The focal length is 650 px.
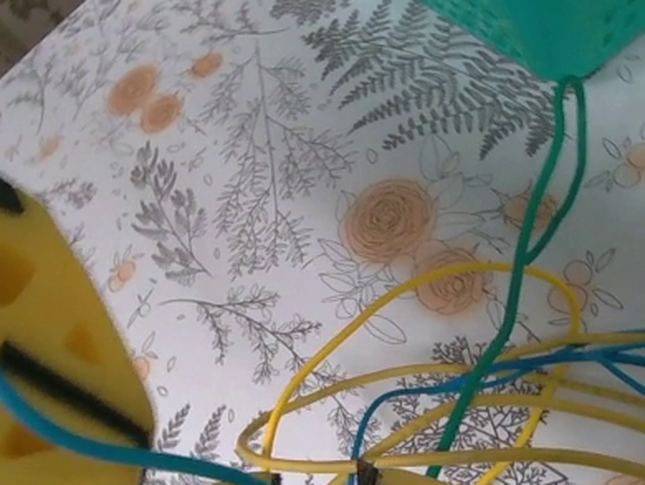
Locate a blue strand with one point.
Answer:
(164,467)

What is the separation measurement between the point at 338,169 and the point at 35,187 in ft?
0.693

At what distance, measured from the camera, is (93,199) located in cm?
36.5

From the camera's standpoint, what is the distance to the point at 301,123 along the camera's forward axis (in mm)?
321

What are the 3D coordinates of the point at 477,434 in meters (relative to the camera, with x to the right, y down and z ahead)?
(0.051, 0.063, 0.211)

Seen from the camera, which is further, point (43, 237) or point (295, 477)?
point (295, 477)

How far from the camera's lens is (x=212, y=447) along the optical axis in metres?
0.251

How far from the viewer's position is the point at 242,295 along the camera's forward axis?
283 mm

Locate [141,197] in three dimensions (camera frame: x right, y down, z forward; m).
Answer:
(-0.098, -0.024, 0.347)

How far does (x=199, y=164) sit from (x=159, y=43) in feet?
0.404

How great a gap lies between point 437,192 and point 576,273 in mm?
66

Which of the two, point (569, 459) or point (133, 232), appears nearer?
point (569, 459)

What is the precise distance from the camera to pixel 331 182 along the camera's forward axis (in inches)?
11.50

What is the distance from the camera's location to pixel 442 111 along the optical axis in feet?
0.934

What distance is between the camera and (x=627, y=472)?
0.185 m

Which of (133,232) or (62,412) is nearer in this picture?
(62,412)

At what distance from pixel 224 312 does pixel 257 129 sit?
10.2cm

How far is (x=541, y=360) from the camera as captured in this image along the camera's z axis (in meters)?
0.212
